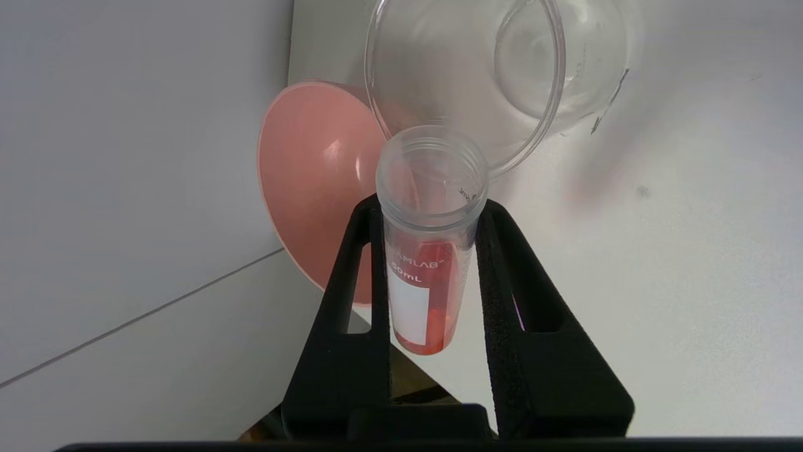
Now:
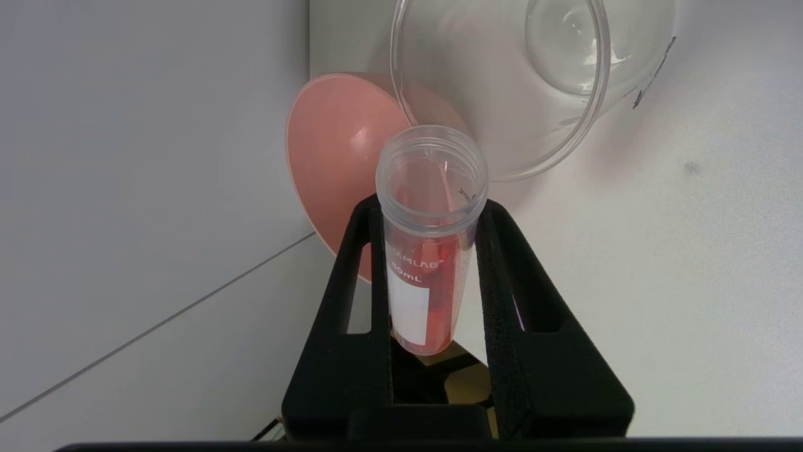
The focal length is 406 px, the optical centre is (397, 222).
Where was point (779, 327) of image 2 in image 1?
[720, 347]
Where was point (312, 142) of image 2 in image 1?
[285, 151]
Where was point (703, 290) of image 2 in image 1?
[654, 310]
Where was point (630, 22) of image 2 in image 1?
[589, 53]
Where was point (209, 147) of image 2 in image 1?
[179, 149]
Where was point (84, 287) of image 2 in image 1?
[26, 285]
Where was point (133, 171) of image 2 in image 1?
[95, 165]
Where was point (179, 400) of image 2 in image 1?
[119, 418]
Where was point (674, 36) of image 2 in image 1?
[627, 69]
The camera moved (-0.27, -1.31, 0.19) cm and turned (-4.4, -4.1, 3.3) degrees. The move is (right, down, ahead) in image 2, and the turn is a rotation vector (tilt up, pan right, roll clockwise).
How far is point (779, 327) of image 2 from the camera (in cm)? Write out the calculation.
In image 1: (720, 347)
Lens distortion: small
With the camera's turn undone = (720, 347) rotated by (4.4, 4.1, -3.3) degrees = (770, 300)
Disparity in y = 300 − 327 = -27 px
Pixels from centre = 300 − 222 = 78 px
Depth = (focal length × move down − pixels from centre × move ahead) ÷ disparity = (406 × (-1.31) − 78 × 0.19) ÷ (-27) = (-531.86 − 14.82) ÷ (-27) = -546.68 ÷ (-27) = 20.2 cm
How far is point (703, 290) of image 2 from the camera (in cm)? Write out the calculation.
In image 1: (654, 310)
Lens distortion: small
With the camera's turn undone = (654, 310) rotated by (4.4, 4.1, -3.3) degrees = (697, 265)
Disparity in y = 265 − 290 = -25 px
Pixels from centre = 265 − 222 = 43 px
Depth = (focal length × move down − pixels from centre × move ahead) ÷ disparity = (406 × (-1.31) − 43 × 0.19) ÷ (-25) = (-531.86 − 8.17) ÷ (-25) = -540.03 ÷ (-25) = 21.6 cm
